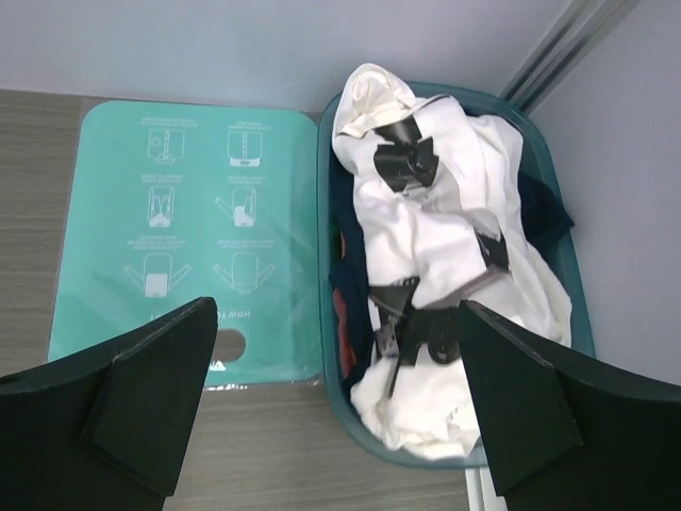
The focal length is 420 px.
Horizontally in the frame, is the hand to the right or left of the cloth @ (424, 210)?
Left.
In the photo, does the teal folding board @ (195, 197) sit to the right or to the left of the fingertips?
Left.
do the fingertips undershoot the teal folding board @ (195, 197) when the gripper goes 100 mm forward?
Yes.
